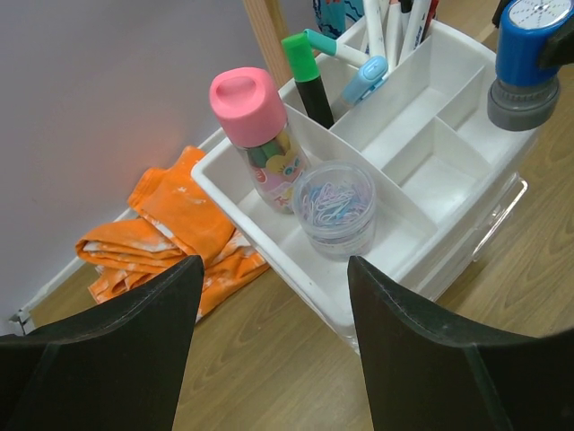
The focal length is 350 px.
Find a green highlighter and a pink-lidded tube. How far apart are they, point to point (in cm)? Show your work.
Green highlighter: pixel (296, 45), depth ≈ 26.1 cm
Pink-lidded tube: pixel (246, 102), depth ≈ 20.8 cm
Offset in the image plane ≈ 6.8 cm
Depth offset = 26.1 − 20.8 = 5.3 cm
Total distance = √(offset in the image plane² + depth offset²) = √(6.8² + 5.3²) = 8.6 cm
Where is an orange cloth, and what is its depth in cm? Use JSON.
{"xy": [180, 224], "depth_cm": 49.5}
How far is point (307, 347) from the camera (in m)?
0.453
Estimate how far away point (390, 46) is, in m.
0.300
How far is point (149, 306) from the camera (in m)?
0.093
